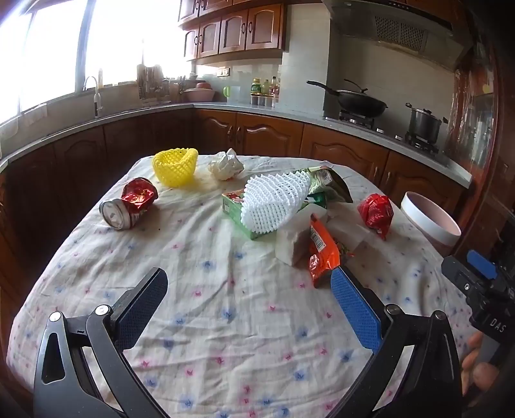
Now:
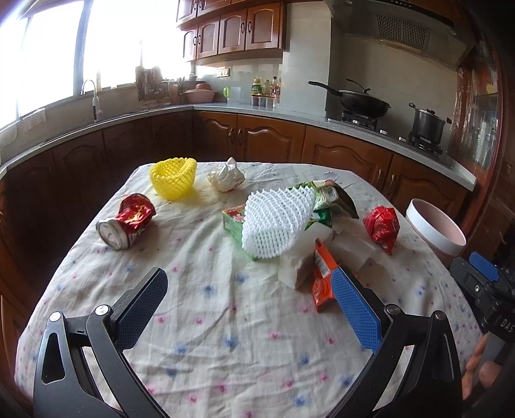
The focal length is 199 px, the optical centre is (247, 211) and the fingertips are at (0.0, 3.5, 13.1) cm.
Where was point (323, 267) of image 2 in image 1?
[318, 241]
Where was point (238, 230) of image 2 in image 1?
[237, 211]
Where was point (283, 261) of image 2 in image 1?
[280, 235]
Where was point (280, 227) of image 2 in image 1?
[277, 202]
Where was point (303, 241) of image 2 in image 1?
[299, 218]
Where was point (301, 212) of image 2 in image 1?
[297, 191]
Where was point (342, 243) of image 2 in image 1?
[336, 225]
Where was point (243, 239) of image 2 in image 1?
[242, 215]
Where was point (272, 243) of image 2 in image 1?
[269, 218]
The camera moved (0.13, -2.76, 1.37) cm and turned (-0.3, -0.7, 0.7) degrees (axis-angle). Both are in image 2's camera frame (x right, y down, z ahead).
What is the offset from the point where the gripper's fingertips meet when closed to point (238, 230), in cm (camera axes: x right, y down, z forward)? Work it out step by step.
In image 1: (237, 211)
Lens distortion: small
Corrected for the turn = (237, 211) rotated by (0.3, 0.7, -0.7) degrees = (239, 210)
Disparity in y = 210 − 230 = -20 px
Pixels from centre = 210 − 211 = -1 px
Depth = (focal length × move down − pixels from centre × move ahead) ÷ disparity = (199 × (-2.76) − (-1) × 1.37) ÷ (-20) = (-549.24 − (-1.37)) ÷ (-20) = -547.87 ÷ (-20) = 27.4 cm
Right of the camera = (x − centre x) × depth ÷ focal length = (238 − 247) × 27.4 ÷ 199 = -1.2 cm
Down from the camera = (y − centre y) × depth ÷ focal length = (230 − 211) × 27.4 ÷ 199 = 2.6 cm
Offset = (right, down, depth) − fingertips = (-1.2, 2.6, 27.4) − (0.0, 3.5, 13.1) = (-1.2, -0.9, 14.3) cm
Between the fingers? no
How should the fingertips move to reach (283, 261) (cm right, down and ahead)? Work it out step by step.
In image 1: (280, 235)
Lens distortion: small
Corrected for the turn = (280, 235) rotated by (0.3, 0.7, -0.7) degrees = (283, 234)
Disparity in y = 234 − 261 = -27 px
Pixels from centre = 234 − 211 = 23 px
Depth = (focal length × move down − pixels from centre × move ahead) ÷ disparity = (199 × (-2.76) − 23 × 1.37) ÷ (-27) = (-549.24 − 31.51) ÷ (-27) = -580.75 ÷ (-27) = 21.5 cm
Right of the camera ≈ 4.0 cm
Down from the camera ≈ 5.6 cm
Offset = (right, down, depth) − fingertips = (4.0, 5.6, 21.5) − (0.0, 3.5, 13.1) = (4.0, 2.1, 8.4) cm
Between the fingers? no
